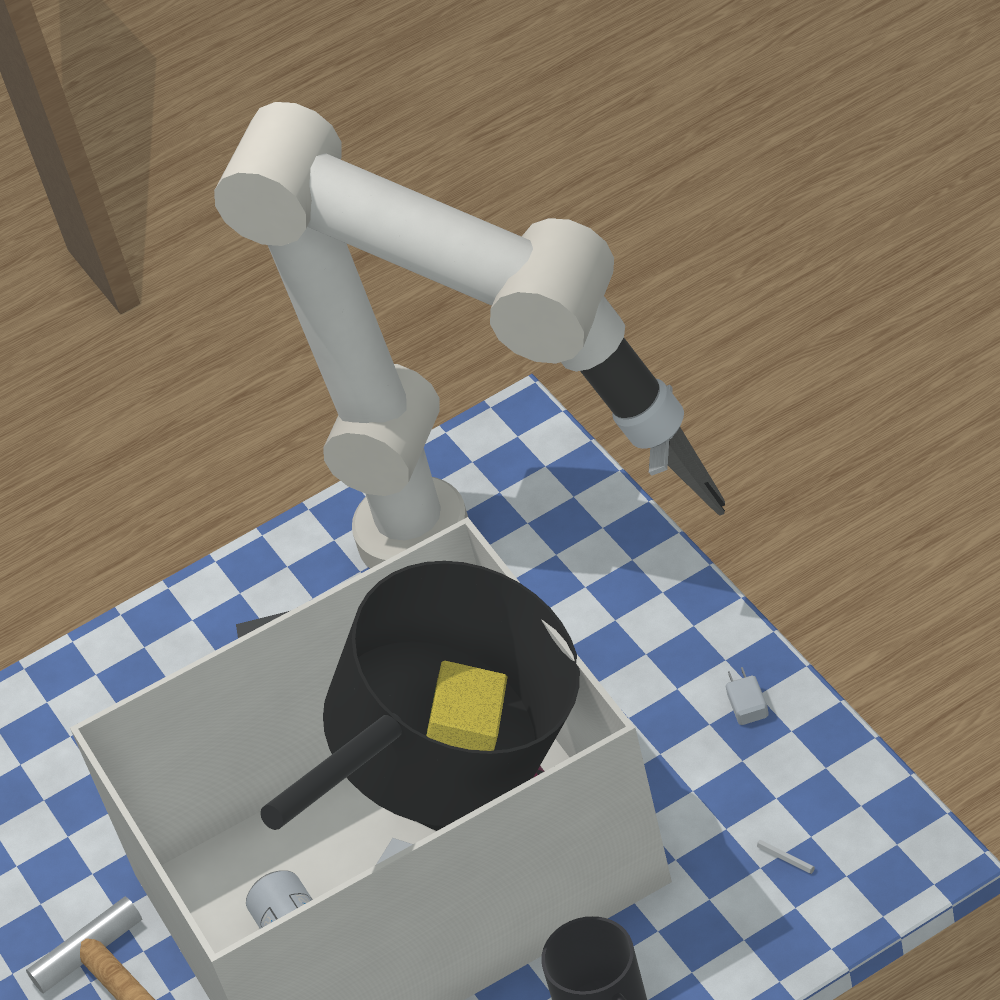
0.024 m of clearance, enough for the sponge located at <467, 707>?
Answer: no
What distance is there between the plug located at <746, 699> and the sponge located at <467, 707>? Give it in metres.
Answer: approximately 0.3 m
